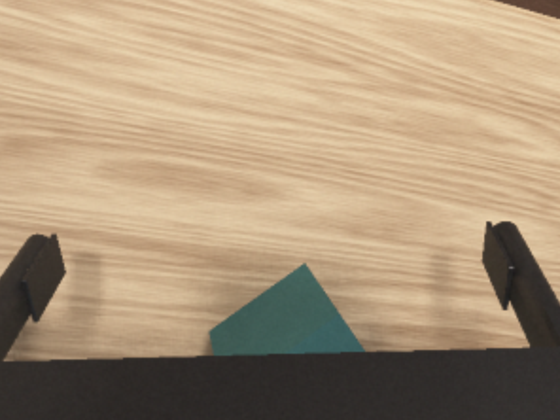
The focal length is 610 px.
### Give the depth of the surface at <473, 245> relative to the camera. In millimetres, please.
Estimated at 210 millimetres.

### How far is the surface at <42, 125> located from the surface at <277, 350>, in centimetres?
It comes to 8.9 centimetres.

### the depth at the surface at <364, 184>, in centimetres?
Its depth is about 19.6 centimetres.

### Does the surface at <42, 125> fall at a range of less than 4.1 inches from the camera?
no

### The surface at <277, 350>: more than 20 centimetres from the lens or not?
no

